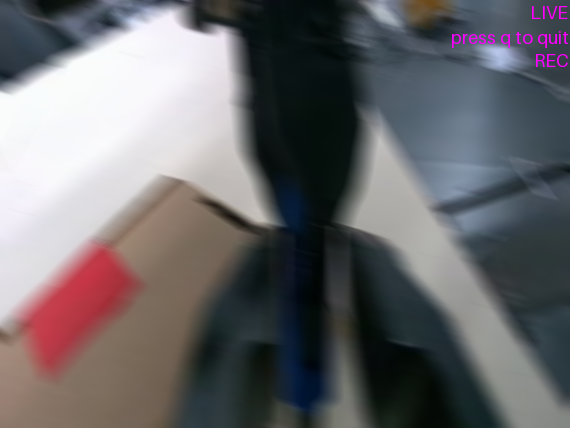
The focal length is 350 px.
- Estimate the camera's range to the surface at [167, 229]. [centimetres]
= 15.4
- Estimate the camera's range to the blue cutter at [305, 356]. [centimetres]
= 9.7
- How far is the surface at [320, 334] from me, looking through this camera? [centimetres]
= 9.7
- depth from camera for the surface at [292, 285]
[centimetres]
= 9.6
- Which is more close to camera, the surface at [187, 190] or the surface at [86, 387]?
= surface at [86, 387]
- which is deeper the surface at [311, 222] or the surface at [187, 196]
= surface at [187, 196]
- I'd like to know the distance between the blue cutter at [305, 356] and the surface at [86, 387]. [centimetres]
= 7.8
